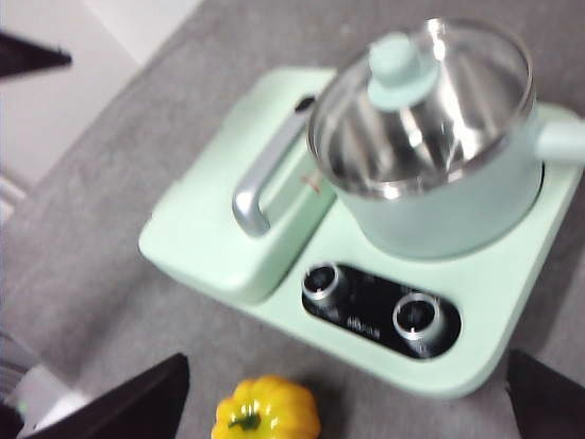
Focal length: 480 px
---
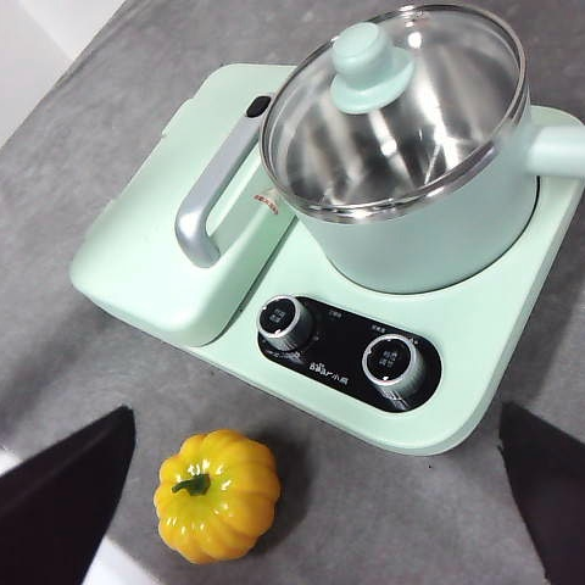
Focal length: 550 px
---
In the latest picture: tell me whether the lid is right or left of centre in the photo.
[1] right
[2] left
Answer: 1
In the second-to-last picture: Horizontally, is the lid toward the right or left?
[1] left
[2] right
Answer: 2
